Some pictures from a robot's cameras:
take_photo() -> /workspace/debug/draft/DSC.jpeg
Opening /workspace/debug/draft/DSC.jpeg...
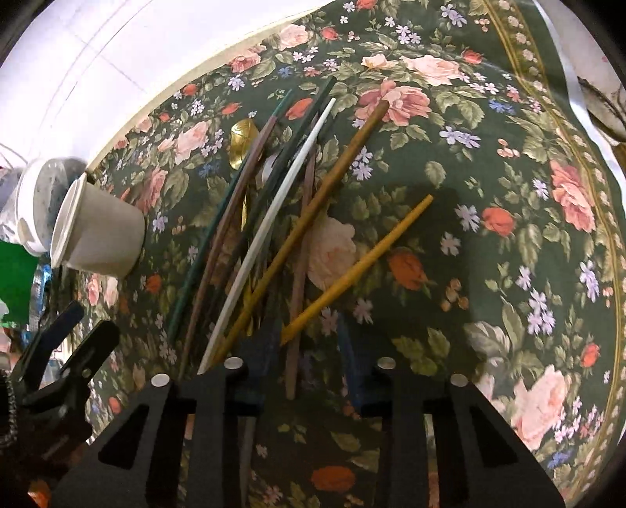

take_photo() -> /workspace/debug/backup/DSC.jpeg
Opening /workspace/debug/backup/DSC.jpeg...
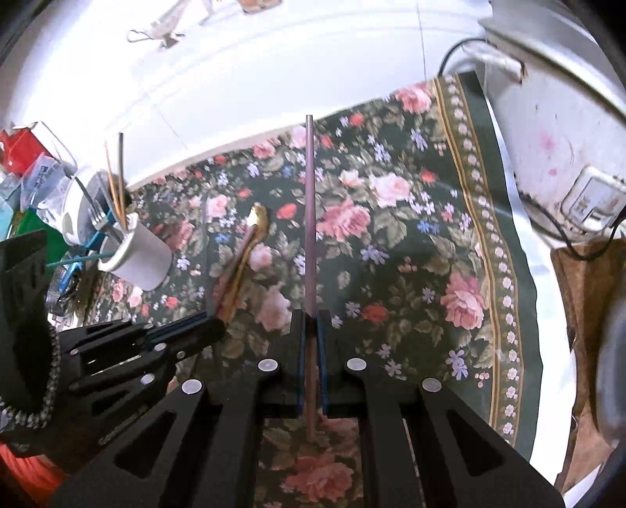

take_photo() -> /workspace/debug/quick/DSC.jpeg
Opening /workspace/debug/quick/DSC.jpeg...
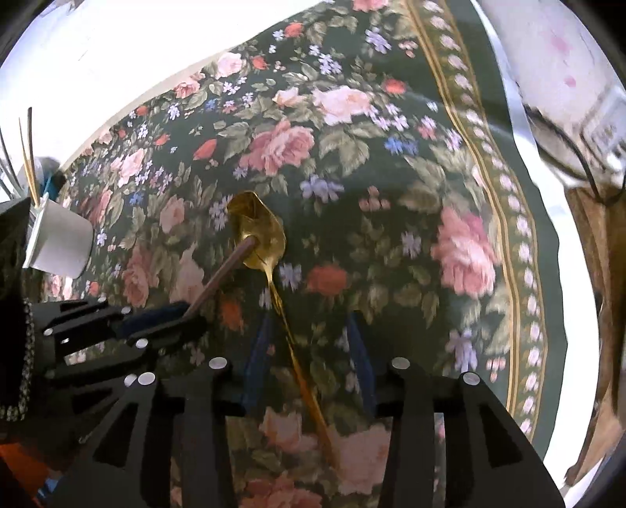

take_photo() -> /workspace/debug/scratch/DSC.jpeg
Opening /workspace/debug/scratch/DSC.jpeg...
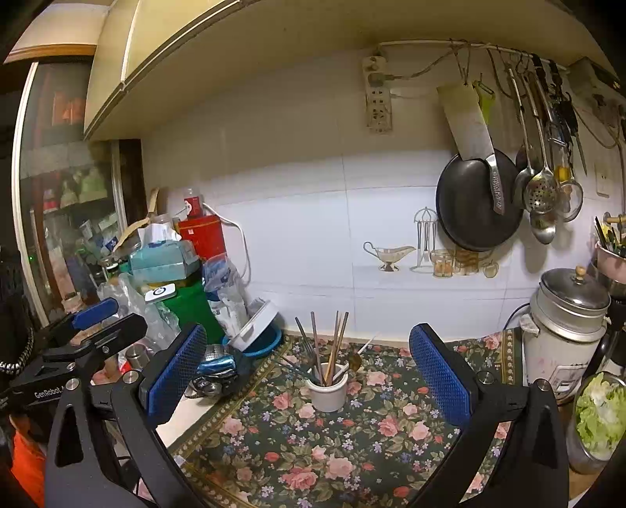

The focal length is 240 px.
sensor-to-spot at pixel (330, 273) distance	67 centimetres.
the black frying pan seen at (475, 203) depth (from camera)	40 centimetres.
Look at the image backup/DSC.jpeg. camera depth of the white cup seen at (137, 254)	27 centimetres.
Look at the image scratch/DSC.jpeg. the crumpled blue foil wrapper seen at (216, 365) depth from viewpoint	59 centimetres.
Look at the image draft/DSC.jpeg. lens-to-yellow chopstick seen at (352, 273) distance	12 centimetres.
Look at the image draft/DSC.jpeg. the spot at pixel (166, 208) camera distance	21 centimetres.
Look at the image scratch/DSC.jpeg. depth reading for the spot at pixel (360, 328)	69 centimetres.
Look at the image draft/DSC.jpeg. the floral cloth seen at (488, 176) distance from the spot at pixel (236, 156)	18 centimetres.
